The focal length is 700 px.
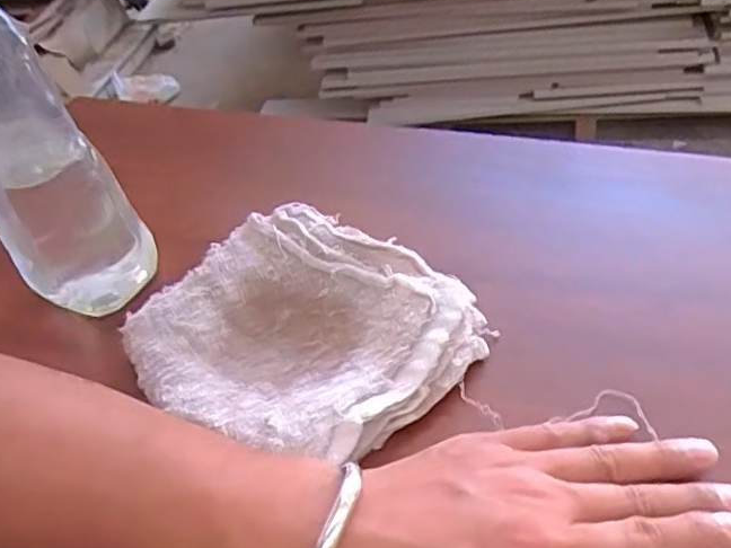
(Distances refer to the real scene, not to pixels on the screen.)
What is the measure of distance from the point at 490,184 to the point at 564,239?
0.067 m

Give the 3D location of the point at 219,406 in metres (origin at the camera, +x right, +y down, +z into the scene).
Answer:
(-0.074, 0.067, 0.352)

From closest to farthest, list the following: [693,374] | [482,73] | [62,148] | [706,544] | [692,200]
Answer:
[706,544], [693,374], [62,148], [692,200], [482,73]

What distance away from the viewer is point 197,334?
14.87 inches

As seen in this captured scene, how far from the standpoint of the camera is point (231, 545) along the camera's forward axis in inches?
10.38

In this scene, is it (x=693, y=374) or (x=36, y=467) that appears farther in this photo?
(x=693, y=374)

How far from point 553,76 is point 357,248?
164.4 centimetres

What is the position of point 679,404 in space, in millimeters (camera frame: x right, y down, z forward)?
(149, 62, 331)

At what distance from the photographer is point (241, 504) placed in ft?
0.888

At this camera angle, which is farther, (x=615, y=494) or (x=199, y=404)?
(x=199, y=404)

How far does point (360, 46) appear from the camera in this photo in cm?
181.8

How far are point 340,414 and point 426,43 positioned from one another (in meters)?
1.646

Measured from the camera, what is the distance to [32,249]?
1.278 ft

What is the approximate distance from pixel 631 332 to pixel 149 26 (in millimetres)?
2191

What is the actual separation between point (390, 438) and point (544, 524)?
0.352 ft

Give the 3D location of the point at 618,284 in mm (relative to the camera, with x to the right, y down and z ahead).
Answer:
(138, 6, 380)

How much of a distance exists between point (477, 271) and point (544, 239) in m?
0.043

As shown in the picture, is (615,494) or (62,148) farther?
(62,148)

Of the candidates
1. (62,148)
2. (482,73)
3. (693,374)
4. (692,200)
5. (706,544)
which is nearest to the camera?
(706,544)

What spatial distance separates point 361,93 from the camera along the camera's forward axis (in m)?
1.942

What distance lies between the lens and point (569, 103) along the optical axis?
1.940m

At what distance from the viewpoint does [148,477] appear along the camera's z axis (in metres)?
0.282

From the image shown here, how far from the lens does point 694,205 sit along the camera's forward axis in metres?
0.408
